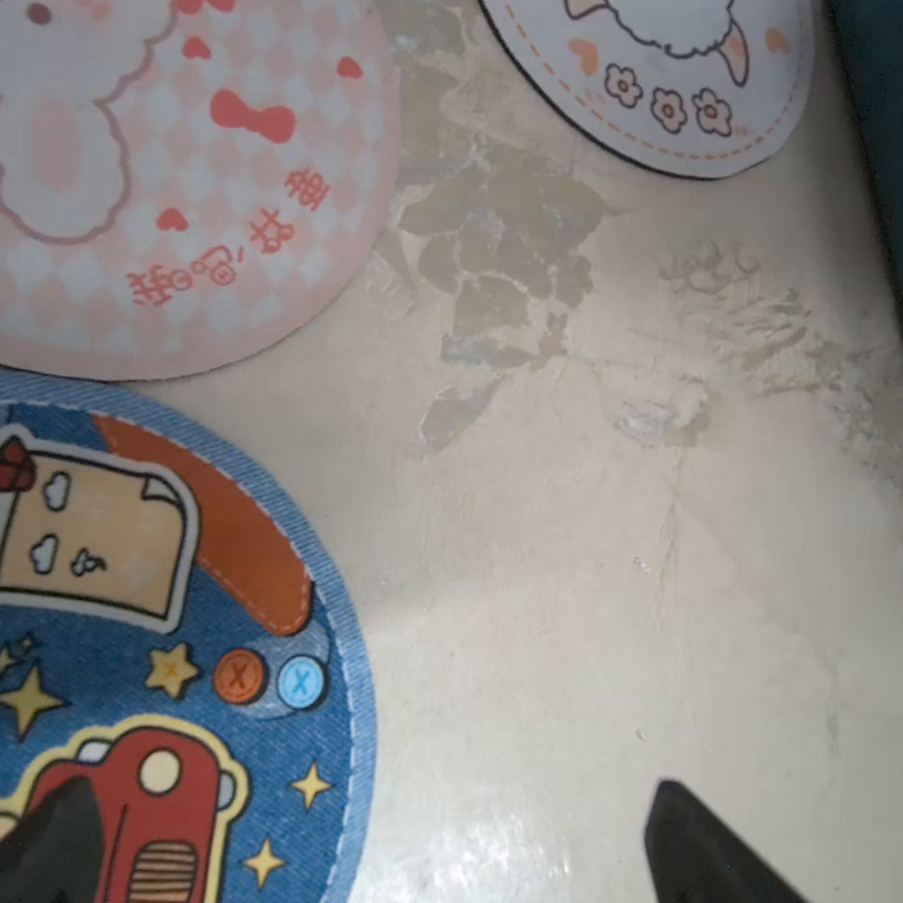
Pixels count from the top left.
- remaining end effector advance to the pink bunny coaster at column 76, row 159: 114 millimetres
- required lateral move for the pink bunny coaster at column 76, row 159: Left
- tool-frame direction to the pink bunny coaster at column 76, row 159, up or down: Up
